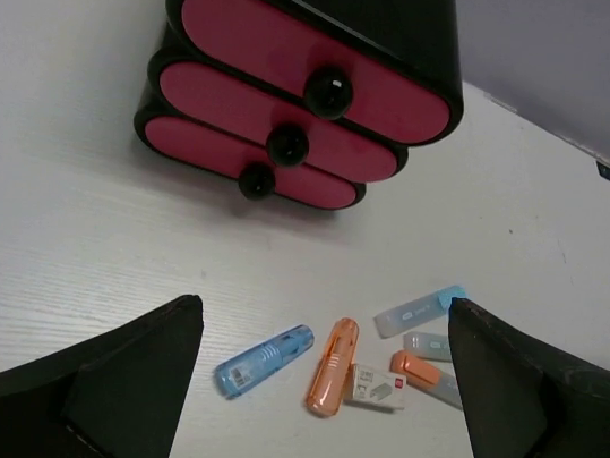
Tell me: the small white staple box or the drawer near (230, 25), which is nearer the camera?
=> the drawer
Report the point-to-point distance between the drawer near (230, 25) and the small white staple box near (374, 388).
=> 28.9cm
Let's figure out how wide the small white staple box is.
=> 2.8cm
